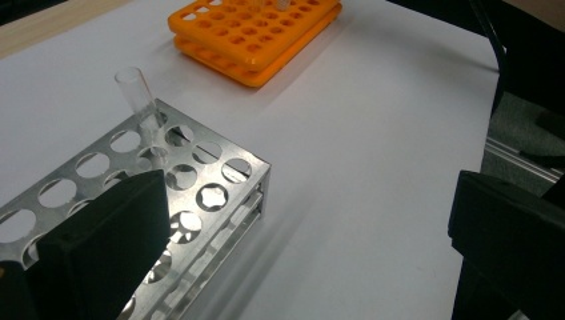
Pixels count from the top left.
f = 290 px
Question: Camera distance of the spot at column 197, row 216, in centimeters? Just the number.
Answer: 16

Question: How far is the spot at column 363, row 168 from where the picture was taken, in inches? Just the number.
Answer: 11

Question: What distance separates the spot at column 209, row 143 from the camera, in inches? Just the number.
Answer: 8

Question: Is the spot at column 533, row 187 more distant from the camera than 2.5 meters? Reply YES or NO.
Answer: NO

